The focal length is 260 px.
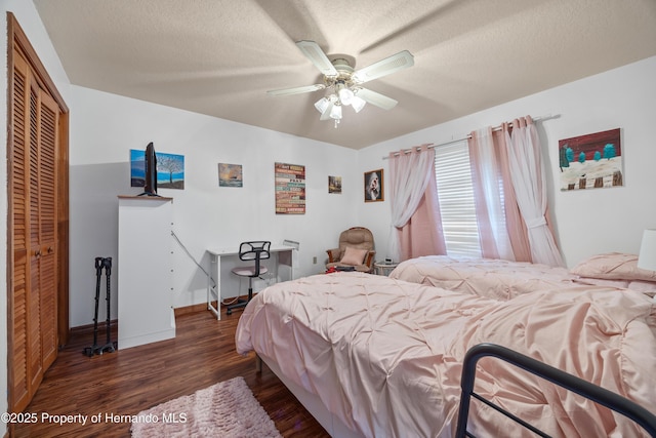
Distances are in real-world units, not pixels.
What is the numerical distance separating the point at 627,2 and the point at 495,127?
1565 mm

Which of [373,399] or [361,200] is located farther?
[361,200]

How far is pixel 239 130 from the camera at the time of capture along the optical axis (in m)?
3.81

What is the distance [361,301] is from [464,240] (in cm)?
257

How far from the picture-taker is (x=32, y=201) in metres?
1.80

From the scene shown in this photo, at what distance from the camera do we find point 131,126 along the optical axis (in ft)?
10.0

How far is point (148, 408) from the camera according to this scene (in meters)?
1.68

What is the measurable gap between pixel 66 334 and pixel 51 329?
417 mm

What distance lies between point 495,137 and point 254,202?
3.40m

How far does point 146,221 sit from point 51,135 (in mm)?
998

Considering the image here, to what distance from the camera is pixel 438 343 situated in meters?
1.18

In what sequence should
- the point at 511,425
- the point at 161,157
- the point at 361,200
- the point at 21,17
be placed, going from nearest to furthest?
the point at 511,425 < the point at 21,17 < the point at 161,157 < the point at 361,200

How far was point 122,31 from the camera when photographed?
194 cm

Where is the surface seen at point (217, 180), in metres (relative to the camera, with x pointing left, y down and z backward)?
(1.55, -0.55, -3.63)

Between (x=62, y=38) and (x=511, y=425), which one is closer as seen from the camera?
(x=511, y=425)

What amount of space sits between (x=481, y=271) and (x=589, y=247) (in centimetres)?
117

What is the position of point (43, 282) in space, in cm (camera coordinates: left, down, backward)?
(219, 49, -200)

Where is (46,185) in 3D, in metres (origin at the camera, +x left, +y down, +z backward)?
(2.29, -0.28, -2.11)

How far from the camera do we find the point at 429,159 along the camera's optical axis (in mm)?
3908

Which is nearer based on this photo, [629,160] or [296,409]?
[296,409]

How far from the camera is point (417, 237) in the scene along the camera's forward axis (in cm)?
405

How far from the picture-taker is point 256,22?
1.84m

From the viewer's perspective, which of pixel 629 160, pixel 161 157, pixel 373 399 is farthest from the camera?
pixel 161 157
